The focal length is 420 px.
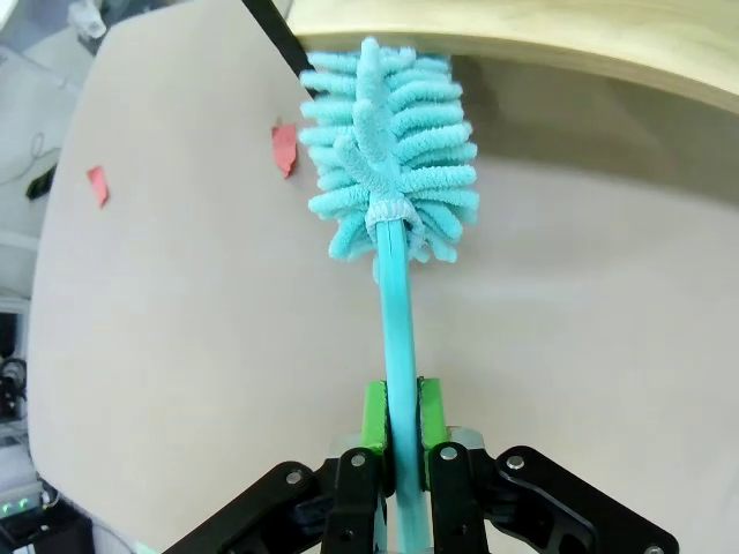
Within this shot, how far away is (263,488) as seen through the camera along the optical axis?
0.311 feet

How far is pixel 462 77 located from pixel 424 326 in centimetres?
19.9

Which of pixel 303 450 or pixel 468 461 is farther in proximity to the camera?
pixel 303 450

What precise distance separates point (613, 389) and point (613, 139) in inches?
7.45

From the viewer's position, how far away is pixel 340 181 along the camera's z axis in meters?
0.146

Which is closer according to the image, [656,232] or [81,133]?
[656,232]

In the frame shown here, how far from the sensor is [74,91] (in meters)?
1.620

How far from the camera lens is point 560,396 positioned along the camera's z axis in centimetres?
26.8

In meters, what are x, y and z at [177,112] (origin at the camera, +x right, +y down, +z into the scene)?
(-0.193, -0.169, 0.358)

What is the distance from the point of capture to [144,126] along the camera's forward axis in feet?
1.203

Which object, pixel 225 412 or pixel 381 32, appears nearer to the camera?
pixel 381 32

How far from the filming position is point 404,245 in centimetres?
13.9

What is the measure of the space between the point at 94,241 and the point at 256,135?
210mm

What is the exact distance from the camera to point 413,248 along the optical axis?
15.0 cm

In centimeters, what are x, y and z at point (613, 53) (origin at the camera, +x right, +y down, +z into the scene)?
(9.2, -8.9, 12.5)

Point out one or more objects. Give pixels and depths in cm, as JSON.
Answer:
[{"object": "teal duster", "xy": [394, 162], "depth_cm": 14.0}]

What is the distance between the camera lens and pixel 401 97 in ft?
0.463

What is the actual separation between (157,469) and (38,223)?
1953mm
